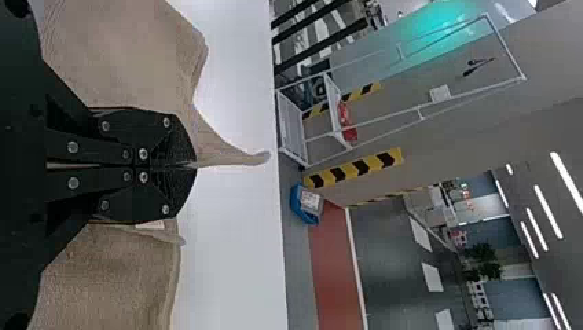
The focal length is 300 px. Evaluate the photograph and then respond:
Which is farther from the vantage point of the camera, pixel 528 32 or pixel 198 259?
pixel 528 32

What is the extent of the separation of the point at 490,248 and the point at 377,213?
1110.6 cm

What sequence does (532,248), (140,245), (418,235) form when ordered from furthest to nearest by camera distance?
(532,248) → (418,235) → (140,245)

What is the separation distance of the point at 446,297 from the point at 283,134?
7.216 metres

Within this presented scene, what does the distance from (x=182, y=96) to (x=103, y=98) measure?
9.9cm

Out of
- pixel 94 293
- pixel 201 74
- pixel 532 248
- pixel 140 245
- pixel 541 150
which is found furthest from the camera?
pixel 532 248

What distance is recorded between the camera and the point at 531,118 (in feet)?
5.947

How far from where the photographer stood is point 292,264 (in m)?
1.964

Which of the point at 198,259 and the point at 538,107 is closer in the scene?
the point at 198,259

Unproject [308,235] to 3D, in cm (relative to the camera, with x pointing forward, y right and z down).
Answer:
(227.9, 9.7, 55.0)

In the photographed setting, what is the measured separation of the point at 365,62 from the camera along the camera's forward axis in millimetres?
2563

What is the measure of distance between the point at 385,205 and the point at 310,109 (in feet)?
8.957

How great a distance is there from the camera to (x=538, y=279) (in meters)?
10.747

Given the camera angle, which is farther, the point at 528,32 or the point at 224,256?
the point at 528,32

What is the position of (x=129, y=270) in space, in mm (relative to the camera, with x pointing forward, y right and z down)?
(251, -141, 90)

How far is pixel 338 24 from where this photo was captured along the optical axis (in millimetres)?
6232

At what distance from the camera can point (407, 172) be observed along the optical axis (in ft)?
7.743

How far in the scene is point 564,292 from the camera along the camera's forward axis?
8.149 meters

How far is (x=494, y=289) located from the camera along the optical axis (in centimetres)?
1194.5

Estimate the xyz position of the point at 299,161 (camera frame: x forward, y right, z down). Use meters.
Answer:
(2.356, 0.024, -0.017)

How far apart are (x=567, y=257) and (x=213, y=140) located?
920.4cm

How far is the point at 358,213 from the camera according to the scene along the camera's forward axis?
11.374 ft

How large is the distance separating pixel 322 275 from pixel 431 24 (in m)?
2.173
